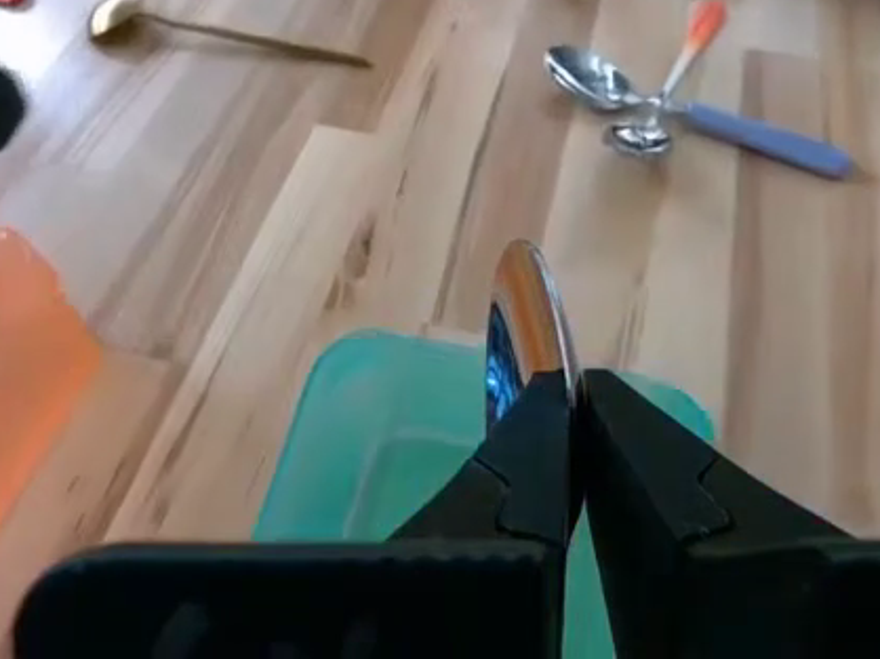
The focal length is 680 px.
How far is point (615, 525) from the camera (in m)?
0.08
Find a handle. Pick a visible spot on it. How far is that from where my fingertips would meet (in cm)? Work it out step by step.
Where the fingertips would meet: at (579, 405), depth ~ 11.0 cm
Handle: at (803, 152), depth ~ 34.7 cm
Ahead = object depth - fingertip depth = 34.7 - 11.0 = 23.7 cm
Right of the fingertips ~ 13.6 cm
Down from the fingertips ~ -8.7 cm
Distance = sqrt(ahead**2 + right**2 + down**2) = sqrt(23.7**2 + 13.6**2 + (-8.7)**2) = 28.7 cm
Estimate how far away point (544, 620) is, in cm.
3.7
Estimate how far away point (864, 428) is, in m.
0.27
